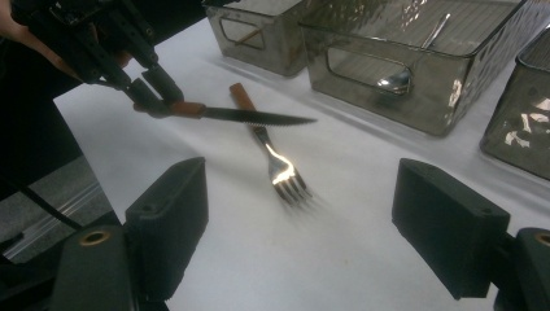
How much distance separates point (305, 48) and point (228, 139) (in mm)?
120

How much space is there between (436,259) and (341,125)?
0.20m

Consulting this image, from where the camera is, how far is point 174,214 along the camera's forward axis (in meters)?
0.07

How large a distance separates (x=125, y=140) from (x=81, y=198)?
3.663 feet

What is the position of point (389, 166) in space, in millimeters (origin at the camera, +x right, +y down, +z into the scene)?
(93, 9, 228)

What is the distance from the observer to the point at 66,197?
123.3 centimetres

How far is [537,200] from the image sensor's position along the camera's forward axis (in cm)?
18.4

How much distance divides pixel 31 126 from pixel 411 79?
146.4cm

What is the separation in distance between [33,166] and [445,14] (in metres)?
1.57

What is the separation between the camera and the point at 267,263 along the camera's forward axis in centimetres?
19.8

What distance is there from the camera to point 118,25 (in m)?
0.23

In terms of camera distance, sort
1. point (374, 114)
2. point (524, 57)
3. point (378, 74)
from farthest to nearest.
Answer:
point (378, 74)
point (374, 114)
point (524, 57)

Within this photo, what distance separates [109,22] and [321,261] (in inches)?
9.72

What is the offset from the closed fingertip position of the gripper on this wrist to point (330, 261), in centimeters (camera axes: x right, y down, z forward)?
(2.8, 6.4, 7.7)

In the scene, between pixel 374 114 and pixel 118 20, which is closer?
pixel 118 20

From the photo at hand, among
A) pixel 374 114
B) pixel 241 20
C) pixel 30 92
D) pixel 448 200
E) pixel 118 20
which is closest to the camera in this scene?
pixel 448 200

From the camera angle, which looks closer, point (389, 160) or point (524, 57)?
point (524, 57)

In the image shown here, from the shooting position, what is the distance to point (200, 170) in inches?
3.61

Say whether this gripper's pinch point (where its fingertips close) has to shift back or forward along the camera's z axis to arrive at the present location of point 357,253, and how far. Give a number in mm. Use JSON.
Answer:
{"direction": "forward", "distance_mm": 76}

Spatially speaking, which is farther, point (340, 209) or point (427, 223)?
point (340, 209)

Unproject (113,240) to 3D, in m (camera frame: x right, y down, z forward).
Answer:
(-0.035, 0.018, 0.060)

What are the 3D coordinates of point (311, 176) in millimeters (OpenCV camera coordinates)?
(32, 18, 239)

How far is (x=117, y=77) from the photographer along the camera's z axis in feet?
0.75

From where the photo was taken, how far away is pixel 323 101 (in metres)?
0.30

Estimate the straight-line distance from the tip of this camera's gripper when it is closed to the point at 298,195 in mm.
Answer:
119

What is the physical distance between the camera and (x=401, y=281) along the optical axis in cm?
17.1

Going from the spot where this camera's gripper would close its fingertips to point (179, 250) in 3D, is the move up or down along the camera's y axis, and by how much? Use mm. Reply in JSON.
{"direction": "down", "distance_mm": 19}
